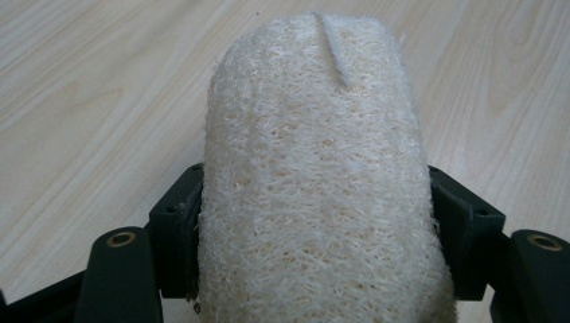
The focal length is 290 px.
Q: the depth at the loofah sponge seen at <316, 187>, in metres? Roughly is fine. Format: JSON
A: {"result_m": 0.05}
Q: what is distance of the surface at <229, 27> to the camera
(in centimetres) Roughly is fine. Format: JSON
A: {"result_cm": 16}
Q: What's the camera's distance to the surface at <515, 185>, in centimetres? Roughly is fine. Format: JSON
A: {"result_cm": 14}
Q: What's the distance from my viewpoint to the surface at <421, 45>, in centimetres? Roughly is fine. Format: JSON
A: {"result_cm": 17}
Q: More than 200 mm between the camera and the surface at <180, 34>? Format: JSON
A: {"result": false}
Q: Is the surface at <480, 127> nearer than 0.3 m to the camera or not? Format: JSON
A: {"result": true}
